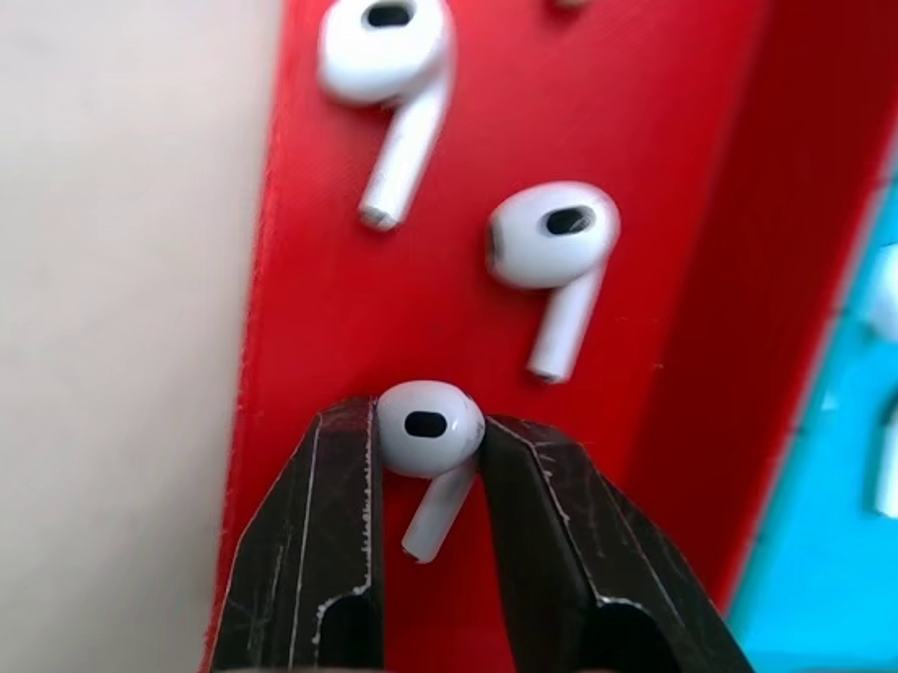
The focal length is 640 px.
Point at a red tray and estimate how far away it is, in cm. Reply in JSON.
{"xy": [633, 98], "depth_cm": 9.4}
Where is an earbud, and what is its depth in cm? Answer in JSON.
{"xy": [553, 231], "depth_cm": 8.9}
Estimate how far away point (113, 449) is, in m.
0.095
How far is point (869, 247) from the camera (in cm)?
9.7
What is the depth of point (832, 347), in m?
0.102
